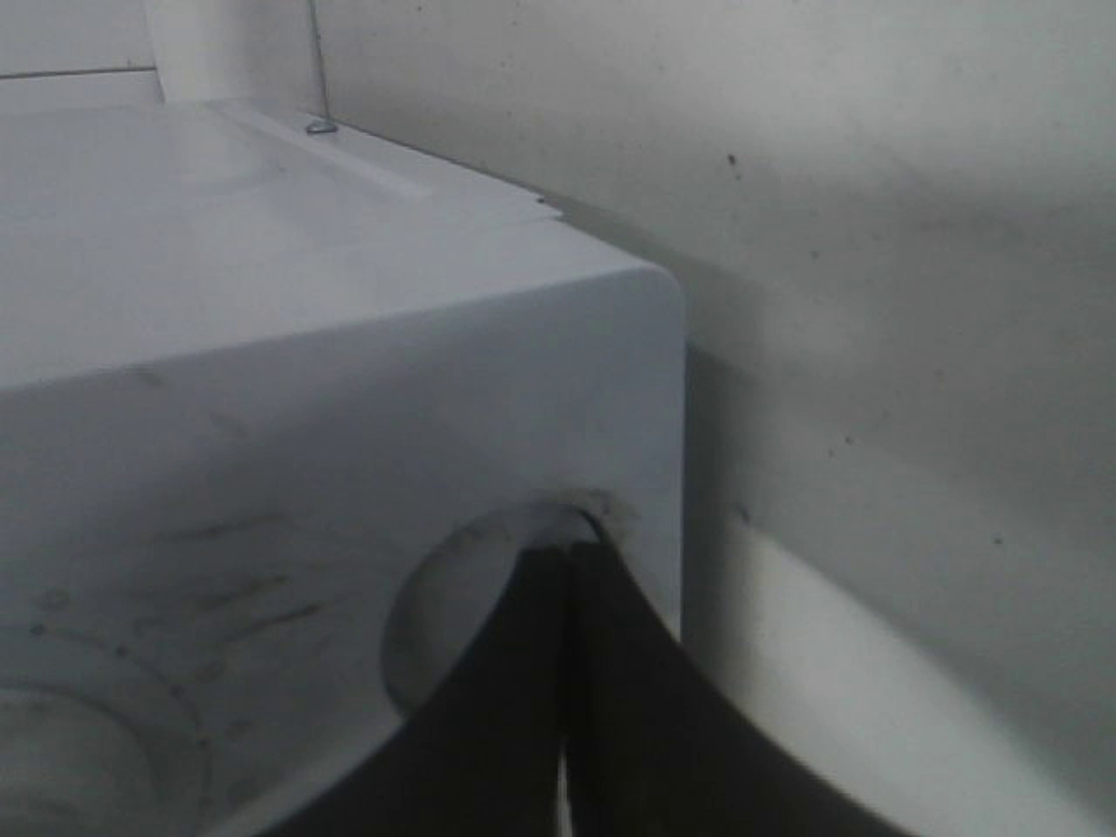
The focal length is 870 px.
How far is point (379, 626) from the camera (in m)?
0.107
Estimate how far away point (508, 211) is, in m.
0.140
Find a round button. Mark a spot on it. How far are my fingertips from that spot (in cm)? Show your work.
Where the fingertips would meet: pixel (559, 611), depth ≈ 12.0 cm
Round button: pixel (457, 612), depth ≈ 11.2 cm
Forward = object depth - fingertip depth = 11.2 - 12.0 = -0.8 cm
Right of the fingertips ≈ -1.3 cm
Down from the fingertips ≈ -0.2 cm
Total distance = √(forward² + right² + down²) = √((-0.8)² + (-1.3)² + (-0.2)²) = 1.5 cm
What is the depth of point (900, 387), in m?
0.109
